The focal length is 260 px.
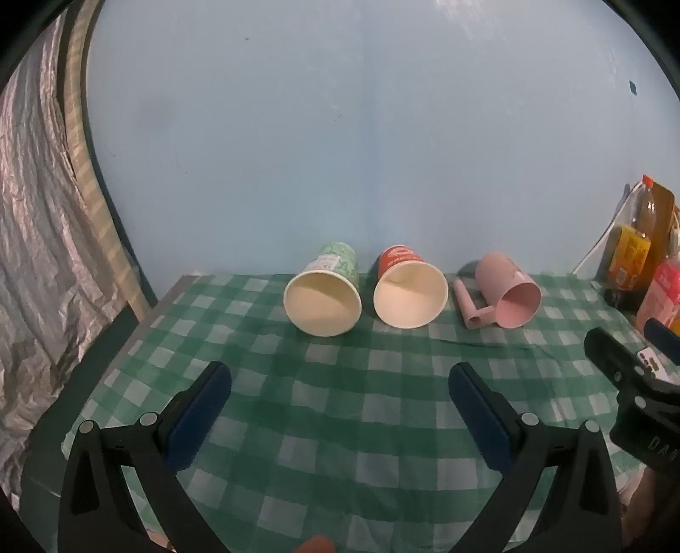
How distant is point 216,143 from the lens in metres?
0.32

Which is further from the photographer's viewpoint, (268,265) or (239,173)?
(268,265)

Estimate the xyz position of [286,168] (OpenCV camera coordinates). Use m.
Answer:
(-0.073, -0.168, 0.342)

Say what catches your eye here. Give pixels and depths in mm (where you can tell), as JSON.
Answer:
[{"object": "red paper cup", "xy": [410, 292], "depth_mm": 360}, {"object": "green checked cloth", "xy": [340, 426], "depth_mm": 211}, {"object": "pink mug", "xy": [508, 294]}, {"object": "green paper cup", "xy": [324, 294], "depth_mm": 324}]

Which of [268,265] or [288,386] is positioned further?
[268,265]

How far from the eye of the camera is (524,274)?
0.28 meters

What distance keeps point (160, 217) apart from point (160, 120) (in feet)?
0.60

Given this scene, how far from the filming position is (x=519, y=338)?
279mm

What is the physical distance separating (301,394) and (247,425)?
63 mm

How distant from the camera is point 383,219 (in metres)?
0.37

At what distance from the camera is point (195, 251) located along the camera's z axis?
42.8 centimetres

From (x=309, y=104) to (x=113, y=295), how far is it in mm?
511

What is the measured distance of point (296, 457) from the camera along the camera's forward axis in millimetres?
184

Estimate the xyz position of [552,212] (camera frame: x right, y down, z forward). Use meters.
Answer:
(0.371, -0.128, 0.326)

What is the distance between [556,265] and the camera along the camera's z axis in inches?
14.80

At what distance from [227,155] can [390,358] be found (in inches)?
14.15

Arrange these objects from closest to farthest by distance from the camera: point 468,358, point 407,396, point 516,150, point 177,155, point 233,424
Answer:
1. point 233,424
2. point 407,396
3. point 468,358
4. point 516,150
5. point 177,155

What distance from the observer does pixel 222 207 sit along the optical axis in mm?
380
